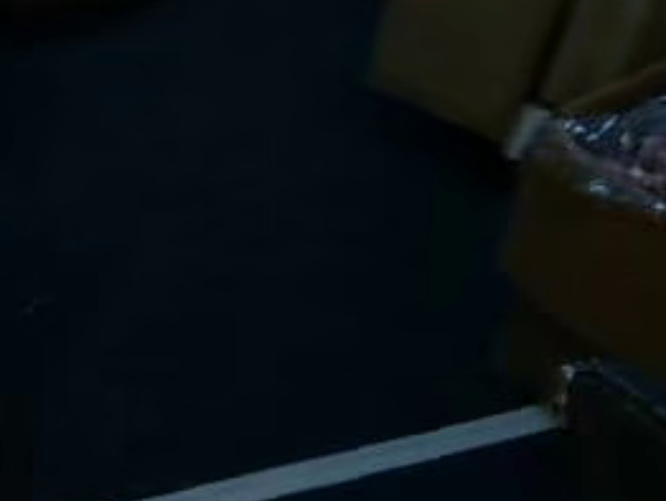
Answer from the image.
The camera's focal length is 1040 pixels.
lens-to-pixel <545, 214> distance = 99 centimeters
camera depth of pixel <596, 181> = 93 centimeters
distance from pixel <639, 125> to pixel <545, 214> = 12 centimeters
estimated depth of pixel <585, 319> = 100 centimeters
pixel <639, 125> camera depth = 92 centimeters
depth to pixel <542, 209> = 100 centimeters
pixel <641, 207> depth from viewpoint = 90 centimeters
